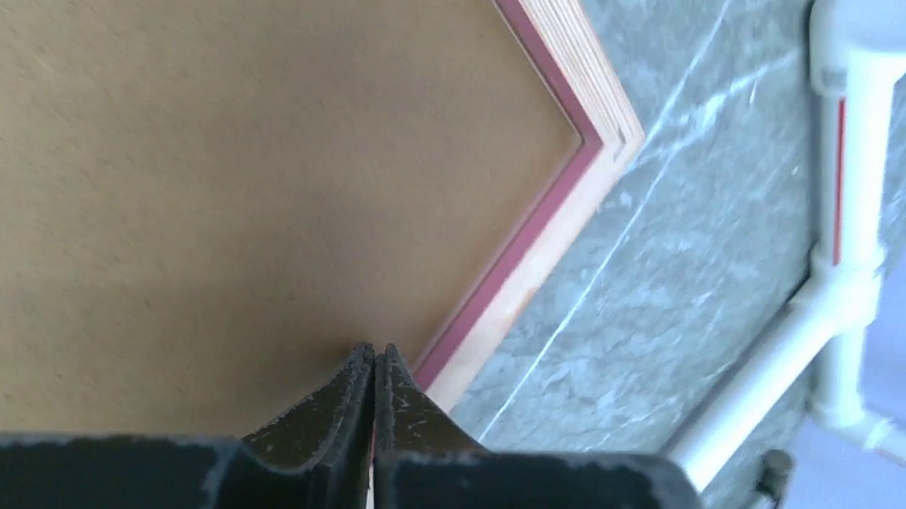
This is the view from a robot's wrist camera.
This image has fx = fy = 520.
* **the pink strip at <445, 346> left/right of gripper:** right
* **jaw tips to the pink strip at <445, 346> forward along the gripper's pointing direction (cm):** 1
